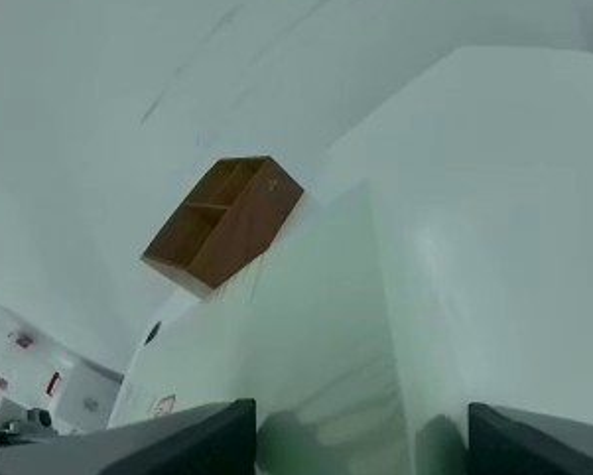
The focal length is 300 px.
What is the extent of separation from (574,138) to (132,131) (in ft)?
2.69

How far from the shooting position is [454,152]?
23.5 centimetres

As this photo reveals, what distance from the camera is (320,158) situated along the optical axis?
19.84 inches

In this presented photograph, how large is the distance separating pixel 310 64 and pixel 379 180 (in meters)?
0.45

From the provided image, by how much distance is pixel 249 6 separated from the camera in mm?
547

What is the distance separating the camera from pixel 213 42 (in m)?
0.59

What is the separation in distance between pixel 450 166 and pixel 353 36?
50.8 cm

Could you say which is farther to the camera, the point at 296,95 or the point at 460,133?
the point at 296,95

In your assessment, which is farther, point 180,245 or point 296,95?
point 296,95

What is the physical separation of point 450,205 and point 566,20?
823 mm

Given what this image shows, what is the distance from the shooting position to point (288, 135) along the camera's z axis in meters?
0.69

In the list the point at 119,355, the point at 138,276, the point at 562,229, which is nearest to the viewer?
the point at 562,229

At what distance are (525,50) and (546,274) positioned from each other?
31.8 cm

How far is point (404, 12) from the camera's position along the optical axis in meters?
0.53

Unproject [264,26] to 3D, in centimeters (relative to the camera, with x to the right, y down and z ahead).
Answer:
(-8.0, -44.3, 56.9)

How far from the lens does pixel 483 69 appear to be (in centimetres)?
29.6

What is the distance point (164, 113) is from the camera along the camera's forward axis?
667mm

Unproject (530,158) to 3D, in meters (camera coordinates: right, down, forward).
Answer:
(0.157, -0.057, 0.162)

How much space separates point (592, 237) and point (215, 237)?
1.158 ft

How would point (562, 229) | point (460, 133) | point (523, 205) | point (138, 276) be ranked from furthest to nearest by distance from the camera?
point (138, 276), point (460, 133), point (523, 205), point (562, 229)

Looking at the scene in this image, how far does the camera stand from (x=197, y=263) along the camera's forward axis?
13.58 inches

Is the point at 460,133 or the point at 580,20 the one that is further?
the point at 580,20

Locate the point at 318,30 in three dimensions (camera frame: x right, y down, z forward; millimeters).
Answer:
(32, -440, 569)
